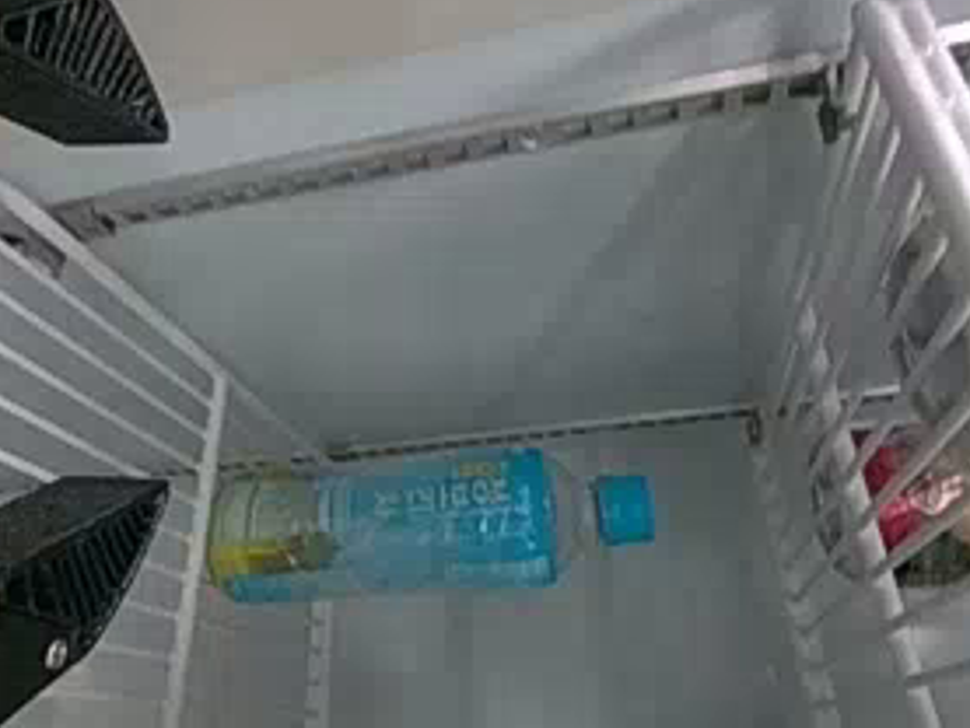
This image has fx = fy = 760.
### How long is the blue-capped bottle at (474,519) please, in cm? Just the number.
20.2

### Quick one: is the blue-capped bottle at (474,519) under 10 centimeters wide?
yes

